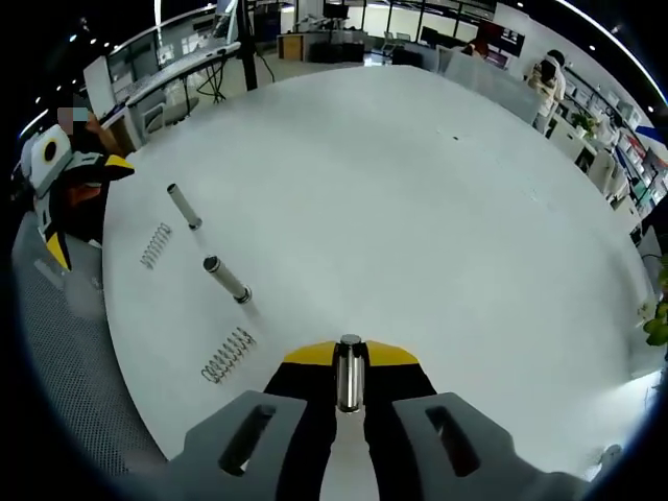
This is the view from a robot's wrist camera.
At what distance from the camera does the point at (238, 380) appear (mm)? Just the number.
131

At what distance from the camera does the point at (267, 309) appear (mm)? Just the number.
164

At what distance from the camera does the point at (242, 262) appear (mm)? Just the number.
185

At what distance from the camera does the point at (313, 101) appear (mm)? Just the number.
387

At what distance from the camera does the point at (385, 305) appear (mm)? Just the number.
170

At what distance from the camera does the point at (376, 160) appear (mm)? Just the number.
274

